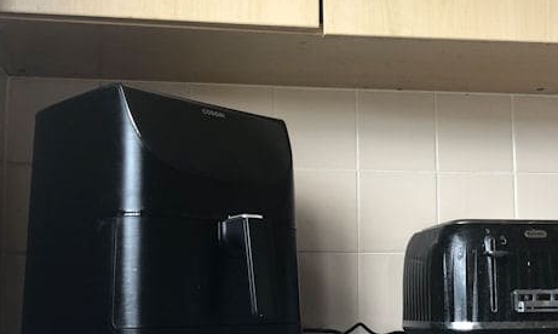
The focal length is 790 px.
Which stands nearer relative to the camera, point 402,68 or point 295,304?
point 295,304

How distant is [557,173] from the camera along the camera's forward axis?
4.54 feet

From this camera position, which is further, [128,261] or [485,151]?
[485,151]

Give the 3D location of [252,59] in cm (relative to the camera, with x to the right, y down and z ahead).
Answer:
(-4, -16, 120)

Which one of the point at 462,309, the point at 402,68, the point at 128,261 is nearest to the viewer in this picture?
the point at 128,261

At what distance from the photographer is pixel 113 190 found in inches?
34.7

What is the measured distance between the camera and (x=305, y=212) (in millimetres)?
1310

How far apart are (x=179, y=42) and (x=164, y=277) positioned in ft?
1.28

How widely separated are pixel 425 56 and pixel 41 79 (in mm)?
614

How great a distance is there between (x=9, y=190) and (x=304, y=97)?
0.50m

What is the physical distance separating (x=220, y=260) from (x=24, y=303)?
0.92ft

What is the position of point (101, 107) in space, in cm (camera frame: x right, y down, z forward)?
(-20, -7, 91)

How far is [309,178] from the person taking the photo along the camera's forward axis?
1.32 metres

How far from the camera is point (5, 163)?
127cm

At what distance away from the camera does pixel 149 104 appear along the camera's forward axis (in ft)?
2.95

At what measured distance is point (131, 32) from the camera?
1.07m

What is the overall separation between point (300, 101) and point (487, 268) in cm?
46

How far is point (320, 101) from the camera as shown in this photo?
4.42 ft

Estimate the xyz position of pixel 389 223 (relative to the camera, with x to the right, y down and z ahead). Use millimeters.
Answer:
(188, 96, 1332)

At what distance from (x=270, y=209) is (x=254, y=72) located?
1.13 ft

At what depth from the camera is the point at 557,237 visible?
106 cm

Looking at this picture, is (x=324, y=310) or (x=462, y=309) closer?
(x=462, y=309)

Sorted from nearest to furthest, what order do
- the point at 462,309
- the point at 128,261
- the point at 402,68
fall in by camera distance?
the point at 128,261
the point at 462,309
the point at 402,68
